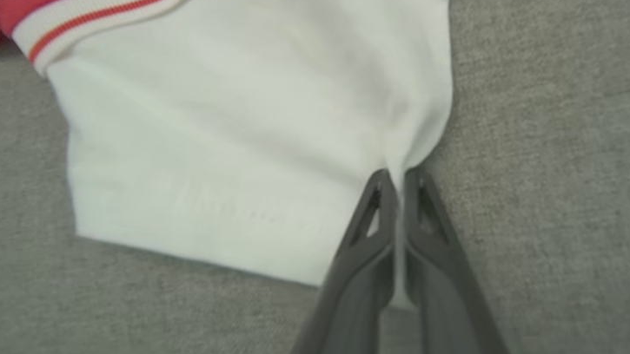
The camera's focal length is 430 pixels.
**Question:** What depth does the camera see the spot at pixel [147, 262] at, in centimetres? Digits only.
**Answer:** 12.0

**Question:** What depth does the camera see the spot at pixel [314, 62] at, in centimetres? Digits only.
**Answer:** 10.8

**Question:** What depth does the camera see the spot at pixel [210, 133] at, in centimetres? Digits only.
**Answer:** 11.5

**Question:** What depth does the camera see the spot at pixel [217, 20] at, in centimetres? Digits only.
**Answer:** 12.0

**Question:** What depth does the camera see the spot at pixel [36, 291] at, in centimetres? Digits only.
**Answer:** 13.2

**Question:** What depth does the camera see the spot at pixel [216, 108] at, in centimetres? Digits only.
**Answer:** 11.5

